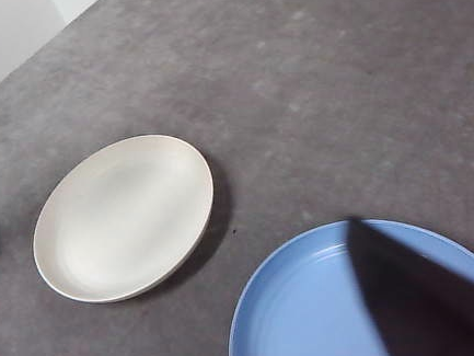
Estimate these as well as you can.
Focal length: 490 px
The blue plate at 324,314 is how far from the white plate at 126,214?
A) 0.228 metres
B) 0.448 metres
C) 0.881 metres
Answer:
A
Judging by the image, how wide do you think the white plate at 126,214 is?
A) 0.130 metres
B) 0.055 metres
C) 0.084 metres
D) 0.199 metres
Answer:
D
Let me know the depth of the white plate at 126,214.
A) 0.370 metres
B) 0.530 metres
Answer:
B
